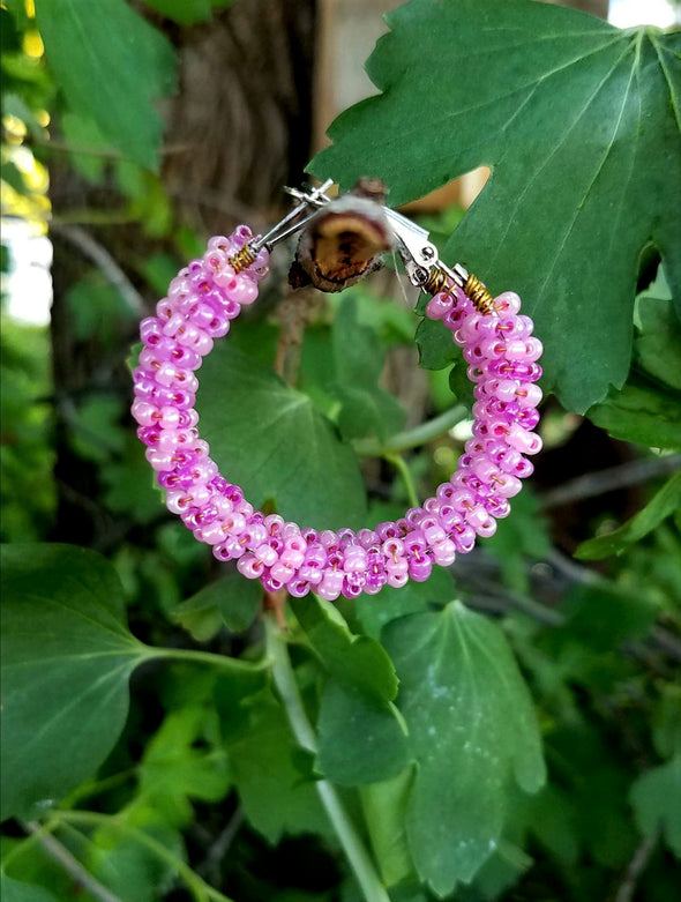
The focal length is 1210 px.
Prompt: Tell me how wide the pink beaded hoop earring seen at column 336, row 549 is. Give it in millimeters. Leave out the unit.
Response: 37

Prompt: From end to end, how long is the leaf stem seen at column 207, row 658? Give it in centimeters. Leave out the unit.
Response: 1.3

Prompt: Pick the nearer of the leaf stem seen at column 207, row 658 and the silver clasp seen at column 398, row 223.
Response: silver clasp

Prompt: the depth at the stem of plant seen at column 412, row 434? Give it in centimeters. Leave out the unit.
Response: 14.0

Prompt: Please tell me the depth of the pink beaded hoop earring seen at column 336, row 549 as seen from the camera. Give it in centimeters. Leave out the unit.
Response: 11.2

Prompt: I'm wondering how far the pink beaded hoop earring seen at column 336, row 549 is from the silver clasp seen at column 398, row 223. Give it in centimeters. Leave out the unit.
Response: 3.1

